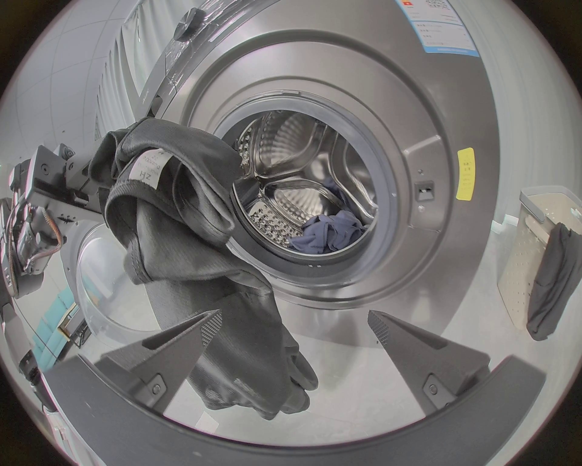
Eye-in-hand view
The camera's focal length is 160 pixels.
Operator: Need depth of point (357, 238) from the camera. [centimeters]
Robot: 30.9cm
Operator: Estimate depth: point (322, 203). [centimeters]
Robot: 52.3cm
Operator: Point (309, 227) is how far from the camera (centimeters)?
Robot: 43.1cm
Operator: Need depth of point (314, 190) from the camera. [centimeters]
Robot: 50.8cm
